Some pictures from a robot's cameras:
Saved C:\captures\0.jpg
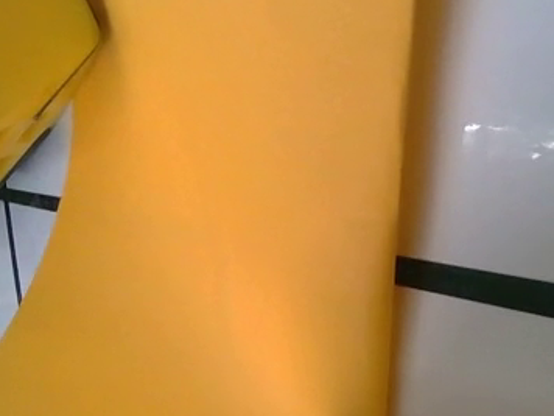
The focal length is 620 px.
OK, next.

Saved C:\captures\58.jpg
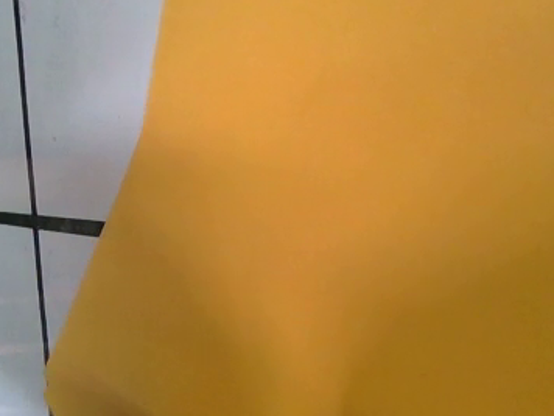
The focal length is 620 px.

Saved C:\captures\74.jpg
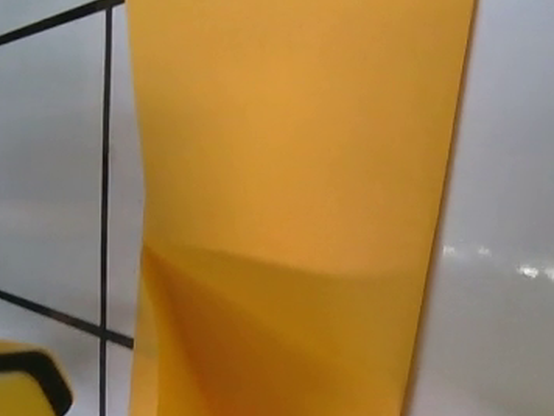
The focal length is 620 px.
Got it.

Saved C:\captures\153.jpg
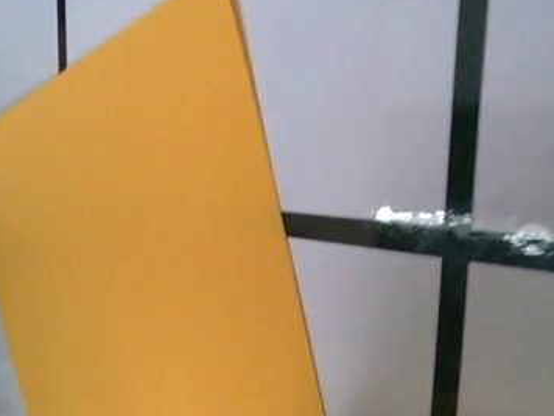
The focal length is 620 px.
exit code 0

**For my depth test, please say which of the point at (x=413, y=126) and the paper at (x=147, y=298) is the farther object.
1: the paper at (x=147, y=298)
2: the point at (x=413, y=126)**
1

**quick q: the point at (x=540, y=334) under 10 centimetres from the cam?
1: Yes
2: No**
1

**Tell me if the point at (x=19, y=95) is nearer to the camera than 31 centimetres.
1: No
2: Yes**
2

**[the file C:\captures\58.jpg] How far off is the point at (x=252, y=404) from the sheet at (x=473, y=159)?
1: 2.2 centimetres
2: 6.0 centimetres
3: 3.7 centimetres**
2

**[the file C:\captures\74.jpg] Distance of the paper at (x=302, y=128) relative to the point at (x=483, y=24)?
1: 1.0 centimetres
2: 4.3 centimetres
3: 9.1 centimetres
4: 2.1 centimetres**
2

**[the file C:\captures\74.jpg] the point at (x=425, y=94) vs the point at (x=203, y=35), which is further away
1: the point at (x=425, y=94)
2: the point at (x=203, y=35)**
2

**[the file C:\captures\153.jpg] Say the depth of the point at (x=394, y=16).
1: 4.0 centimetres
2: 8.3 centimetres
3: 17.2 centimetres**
2

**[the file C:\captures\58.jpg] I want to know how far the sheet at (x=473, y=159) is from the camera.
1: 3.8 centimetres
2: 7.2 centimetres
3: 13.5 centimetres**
2

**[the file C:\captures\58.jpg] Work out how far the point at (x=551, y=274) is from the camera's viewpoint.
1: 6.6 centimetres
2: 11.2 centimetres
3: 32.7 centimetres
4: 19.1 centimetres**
1

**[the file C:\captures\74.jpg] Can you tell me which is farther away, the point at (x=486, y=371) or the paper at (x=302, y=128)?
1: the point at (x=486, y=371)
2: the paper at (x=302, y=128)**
2

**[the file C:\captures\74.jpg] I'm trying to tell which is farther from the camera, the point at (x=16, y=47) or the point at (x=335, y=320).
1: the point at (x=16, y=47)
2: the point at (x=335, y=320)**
1

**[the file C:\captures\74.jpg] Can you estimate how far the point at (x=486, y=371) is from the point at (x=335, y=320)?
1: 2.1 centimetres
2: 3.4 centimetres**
2

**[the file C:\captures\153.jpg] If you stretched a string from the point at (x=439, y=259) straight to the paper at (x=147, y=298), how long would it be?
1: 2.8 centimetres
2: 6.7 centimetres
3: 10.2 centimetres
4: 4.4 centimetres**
2

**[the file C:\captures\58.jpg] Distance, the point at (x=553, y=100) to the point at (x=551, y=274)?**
1.9 centimetres

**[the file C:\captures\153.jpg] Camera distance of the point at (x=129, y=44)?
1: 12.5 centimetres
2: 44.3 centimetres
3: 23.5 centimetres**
1

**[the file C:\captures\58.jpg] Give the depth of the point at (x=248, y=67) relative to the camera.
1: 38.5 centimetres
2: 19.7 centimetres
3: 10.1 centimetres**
3

